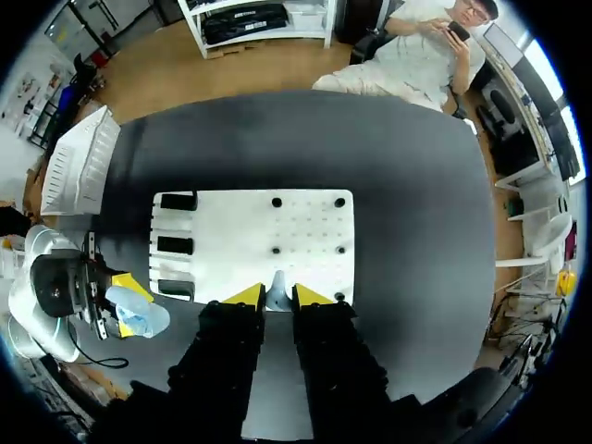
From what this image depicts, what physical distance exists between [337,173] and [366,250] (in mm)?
113

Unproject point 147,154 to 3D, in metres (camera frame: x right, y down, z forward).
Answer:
(-0.258, -0.116, 0.287)

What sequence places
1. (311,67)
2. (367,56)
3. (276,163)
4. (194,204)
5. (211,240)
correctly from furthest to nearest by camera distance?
(311,67) → (367,56) → (276,163) → (211,240) → (194,204)

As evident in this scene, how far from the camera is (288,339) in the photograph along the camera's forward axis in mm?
229

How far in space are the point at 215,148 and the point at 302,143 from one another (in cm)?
13.2

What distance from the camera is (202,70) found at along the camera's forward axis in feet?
4.170

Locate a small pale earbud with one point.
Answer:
(277,290)

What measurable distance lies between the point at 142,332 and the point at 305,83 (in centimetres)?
151.4

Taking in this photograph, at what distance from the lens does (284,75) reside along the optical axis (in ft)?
3.924

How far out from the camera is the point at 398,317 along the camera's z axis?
0.226 metres

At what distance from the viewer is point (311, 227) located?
0.247 meters

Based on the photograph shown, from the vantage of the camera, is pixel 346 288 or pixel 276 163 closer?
pixel 346 288

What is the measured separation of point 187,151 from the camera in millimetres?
282

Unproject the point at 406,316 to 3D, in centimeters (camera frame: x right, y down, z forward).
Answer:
(18.3, 15.3, 22.5)

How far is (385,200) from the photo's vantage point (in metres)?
0.255

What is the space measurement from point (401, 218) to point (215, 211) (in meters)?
0.264

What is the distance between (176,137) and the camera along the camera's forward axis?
289 mm
